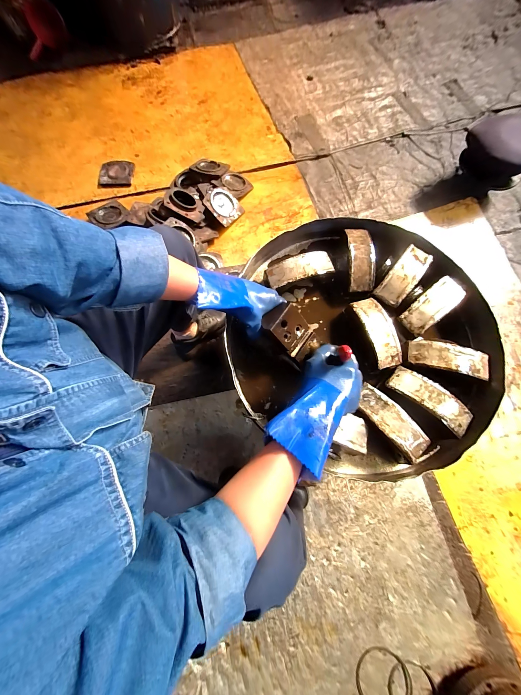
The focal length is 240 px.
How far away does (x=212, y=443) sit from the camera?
2.588 ft

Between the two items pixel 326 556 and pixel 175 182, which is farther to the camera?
pixel 175 182

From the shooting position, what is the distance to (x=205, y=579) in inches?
9.01

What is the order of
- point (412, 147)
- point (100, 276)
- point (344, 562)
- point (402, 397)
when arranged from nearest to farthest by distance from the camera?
point (100, 276) < point (402, 397) < point (344, 562) < point (412, 147)

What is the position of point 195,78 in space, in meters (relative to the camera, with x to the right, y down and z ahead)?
(-0.413, -1.681, 1.498)

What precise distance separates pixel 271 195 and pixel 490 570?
5.135ft

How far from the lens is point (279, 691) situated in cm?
62.8

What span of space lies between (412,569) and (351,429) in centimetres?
58.5

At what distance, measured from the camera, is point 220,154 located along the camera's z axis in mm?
1229

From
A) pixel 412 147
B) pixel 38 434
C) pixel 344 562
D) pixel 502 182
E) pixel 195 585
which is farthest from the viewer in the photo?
pixel 412 147

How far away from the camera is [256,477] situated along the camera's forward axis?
1.007 feet

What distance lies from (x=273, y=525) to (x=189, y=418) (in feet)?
1.93

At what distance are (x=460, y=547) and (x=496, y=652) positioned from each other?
0.755ft

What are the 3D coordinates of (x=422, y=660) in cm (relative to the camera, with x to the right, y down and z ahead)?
(41.6, 81.0, 64.8)

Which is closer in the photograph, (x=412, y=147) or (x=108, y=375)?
(x=108, y=375)

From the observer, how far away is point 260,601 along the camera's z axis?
295 mm

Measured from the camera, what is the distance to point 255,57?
5.174 feet

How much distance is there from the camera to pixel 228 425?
2.637ft

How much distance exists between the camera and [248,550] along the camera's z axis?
0.26 m

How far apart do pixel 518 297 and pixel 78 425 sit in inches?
58.15

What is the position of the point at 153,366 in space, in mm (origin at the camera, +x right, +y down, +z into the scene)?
(-392, 69, 883)

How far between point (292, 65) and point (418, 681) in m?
2.82
